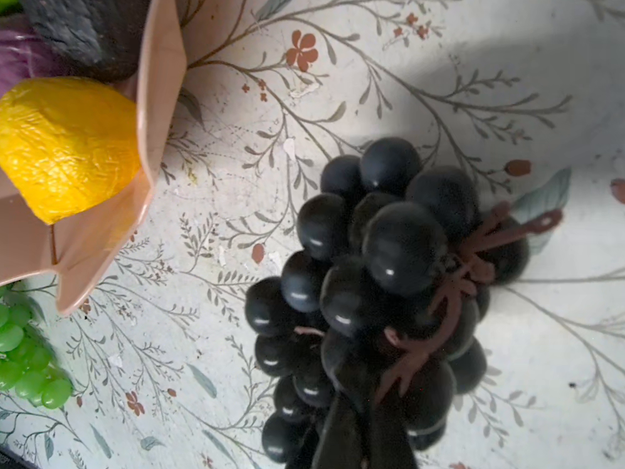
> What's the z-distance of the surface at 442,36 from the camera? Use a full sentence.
The z-distance from the camera to the surface at 442,36 is 13.3 centimeters.
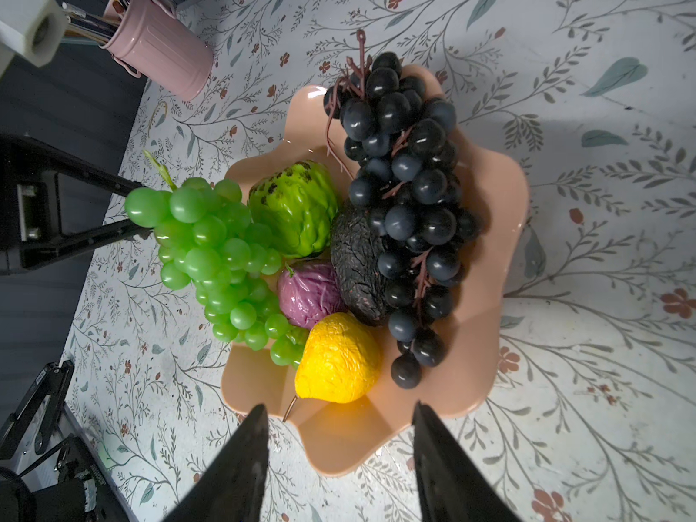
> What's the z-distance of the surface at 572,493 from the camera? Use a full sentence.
The z-distance from the camera to the surface at 572,493 is 16.6 centimeters.
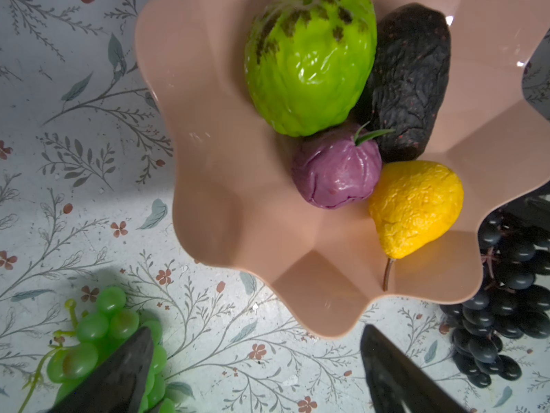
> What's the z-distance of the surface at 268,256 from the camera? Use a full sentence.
The z-distance from the camera to the surface at 268,256 is 15.5 centimeters.
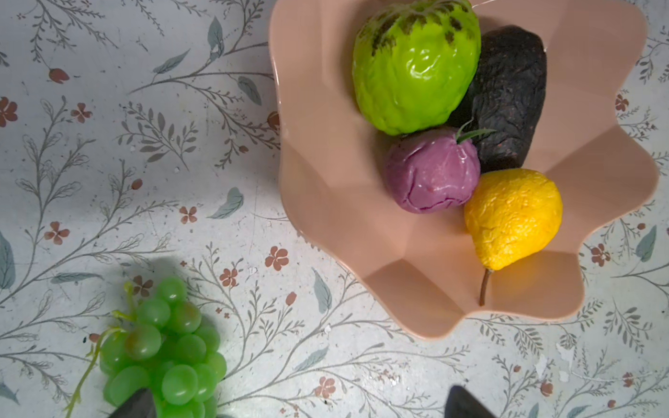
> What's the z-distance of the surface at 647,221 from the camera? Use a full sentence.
The z-distance from the camera to the surface at 647,221 is 32.1 centimeters.
